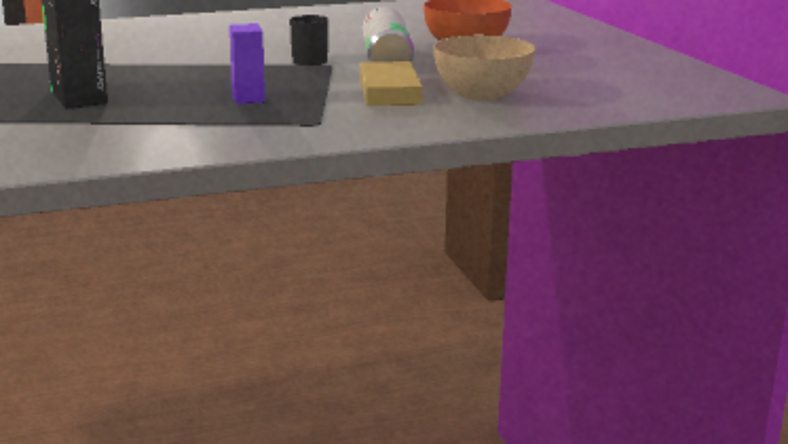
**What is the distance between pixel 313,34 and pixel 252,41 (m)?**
0.167 metres

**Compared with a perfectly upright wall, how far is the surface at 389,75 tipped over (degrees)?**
90 degrees

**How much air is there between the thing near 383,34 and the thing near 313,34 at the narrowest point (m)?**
0.043 metres

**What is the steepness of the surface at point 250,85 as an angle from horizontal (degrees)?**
90 degrees

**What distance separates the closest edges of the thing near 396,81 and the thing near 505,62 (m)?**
0.022 metres

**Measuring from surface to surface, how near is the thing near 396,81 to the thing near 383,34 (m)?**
0.015 metres

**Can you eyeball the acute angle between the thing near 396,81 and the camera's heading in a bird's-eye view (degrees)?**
6 degrees

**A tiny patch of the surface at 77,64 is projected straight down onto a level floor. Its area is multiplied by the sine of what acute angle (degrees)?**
0 degrees

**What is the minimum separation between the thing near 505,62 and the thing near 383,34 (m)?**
0.054 metres

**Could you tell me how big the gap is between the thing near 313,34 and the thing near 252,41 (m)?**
0.123 metres

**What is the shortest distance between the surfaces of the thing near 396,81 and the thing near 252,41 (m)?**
0.104 metres

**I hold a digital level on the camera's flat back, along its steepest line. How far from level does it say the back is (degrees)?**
66 degrees

